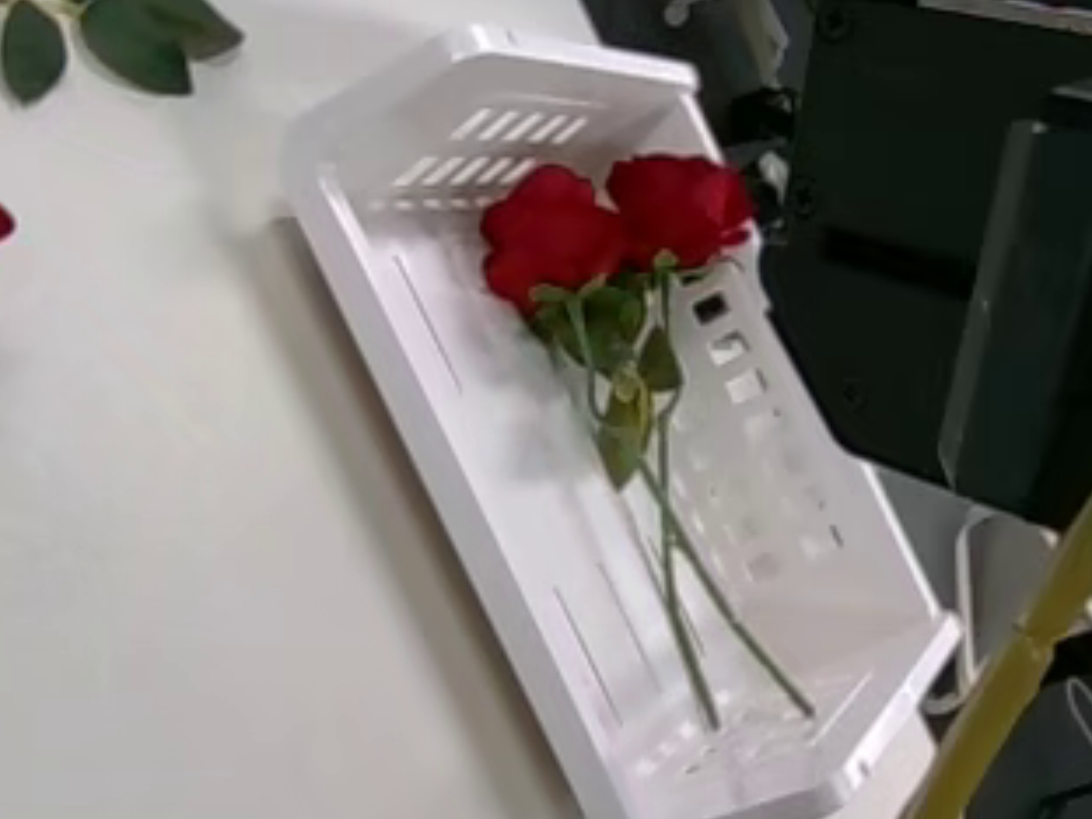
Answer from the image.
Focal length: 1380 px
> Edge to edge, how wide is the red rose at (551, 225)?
7.0 centimeters wide.
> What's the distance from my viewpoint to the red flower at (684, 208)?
Depth: 71.1 centimeters.
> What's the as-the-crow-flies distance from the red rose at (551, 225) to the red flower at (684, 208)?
approx 7.0 centimeters
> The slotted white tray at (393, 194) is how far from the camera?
Close to 66.4 centimeters.
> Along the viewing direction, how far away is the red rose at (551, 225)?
The depth is 69.6 centimeters.
